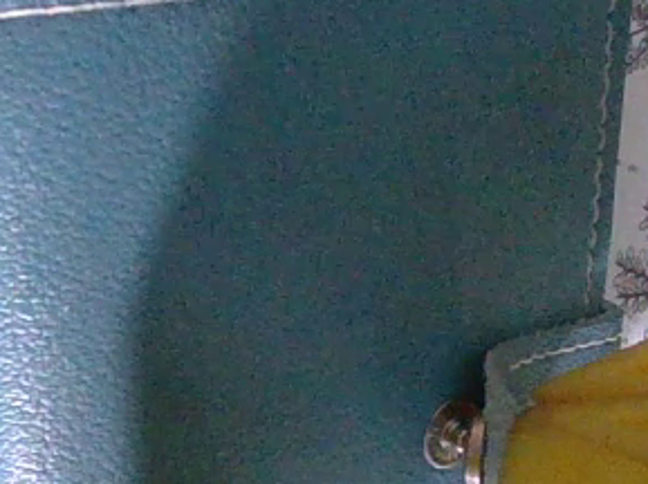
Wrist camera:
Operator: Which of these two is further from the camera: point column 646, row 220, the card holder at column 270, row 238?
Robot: point column 646, row 220
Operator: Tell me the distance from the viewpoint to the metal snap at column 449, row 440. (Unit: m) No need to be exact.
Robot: 0.10 m
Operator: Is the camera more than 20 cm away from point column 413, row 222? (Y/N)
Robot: N
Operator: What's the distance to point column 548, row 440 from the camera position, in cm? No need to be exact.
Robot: 8 cm
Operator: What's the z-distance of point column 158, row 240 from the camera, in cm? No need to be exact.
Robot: 7 cm
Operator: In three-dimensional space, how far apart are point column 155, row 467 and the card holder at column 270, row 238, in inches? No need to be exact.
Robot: 1 in
